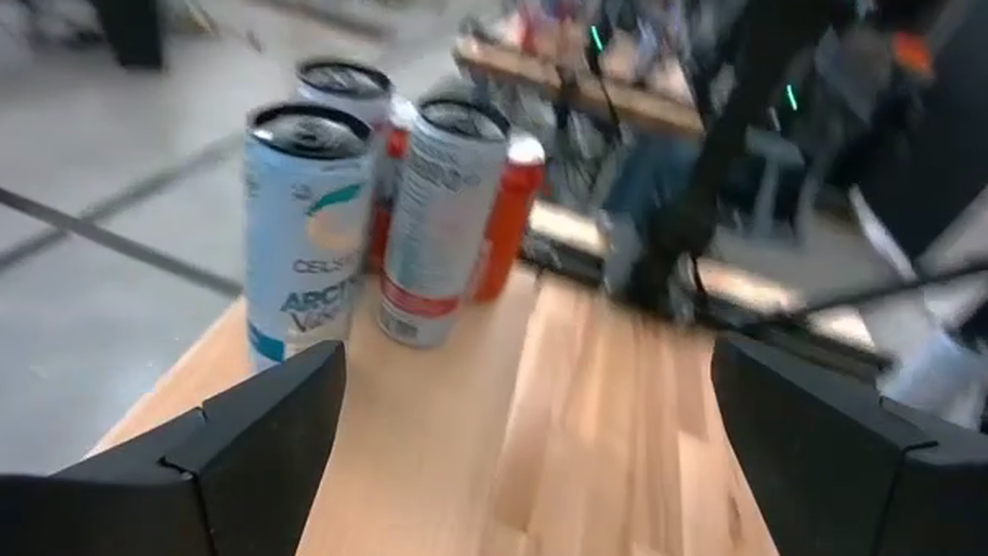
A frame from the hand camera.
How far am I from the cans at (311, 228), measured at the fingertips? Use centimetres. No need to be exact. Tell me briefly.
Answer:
Distance from the fingertips to the cans at (311, 228): 15 centimeters.
